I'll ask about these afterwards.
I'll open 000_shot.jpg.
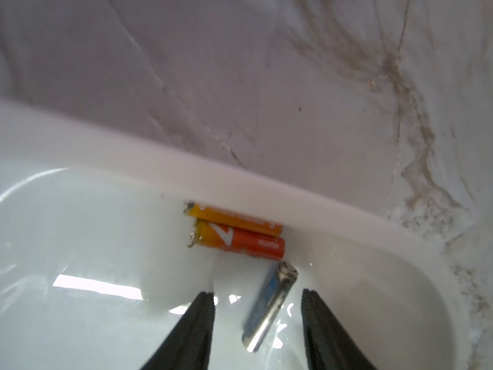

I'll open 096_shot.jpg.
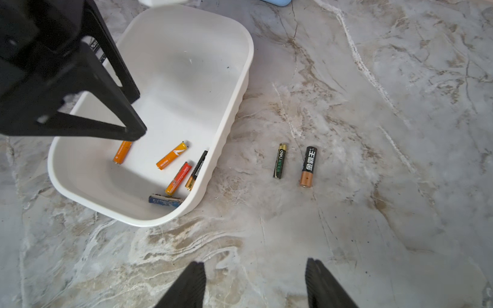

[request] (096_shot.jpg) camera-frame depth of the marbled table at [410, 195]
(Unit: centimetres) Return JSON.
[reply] {"value_cm": 24.1}
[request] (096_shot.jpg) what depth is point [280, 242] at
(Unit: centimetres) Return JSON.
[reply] {"value_cm": 23.7}
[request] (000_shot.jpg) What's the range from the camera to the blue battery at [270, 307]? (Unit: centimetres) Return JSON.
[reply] {"value_cm": 10.9}
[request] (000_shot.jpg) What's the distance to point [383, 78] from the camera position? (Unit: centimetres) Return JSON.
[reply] {"value_cm": 10.3}
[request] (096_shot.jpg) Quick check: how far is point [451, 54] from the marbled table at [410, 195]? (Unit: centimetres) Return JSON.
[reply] {"value_cm": 22.6}
